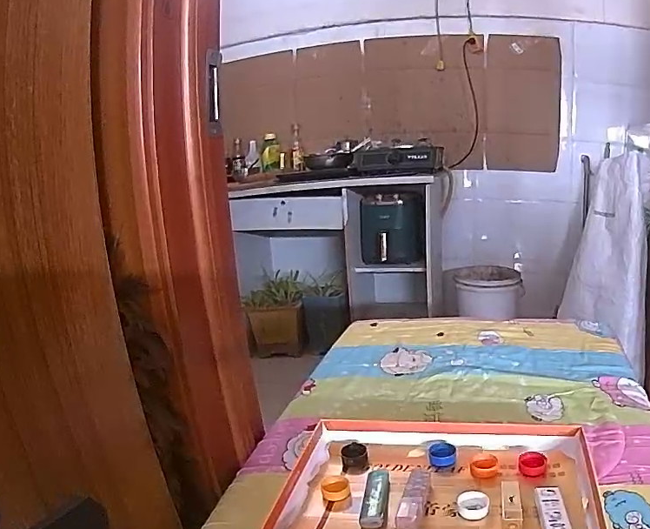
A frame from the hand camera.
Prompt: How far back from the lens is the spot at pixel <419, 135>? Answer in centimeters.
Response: 240.5cm

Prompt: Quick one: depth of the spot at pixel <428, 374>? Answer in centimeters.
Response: 75.8cm

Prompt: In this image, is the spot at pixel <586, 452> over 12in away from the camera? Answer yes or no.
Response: yes

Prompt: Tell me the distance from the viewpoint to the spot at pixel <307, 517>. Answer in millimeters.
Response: 470mm

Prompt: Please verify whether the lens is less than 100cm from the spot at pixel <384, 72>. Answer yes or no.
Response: no

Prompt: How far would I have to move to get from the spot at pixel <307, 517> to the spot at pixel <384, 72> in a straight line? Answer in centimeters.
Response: 226.6cm

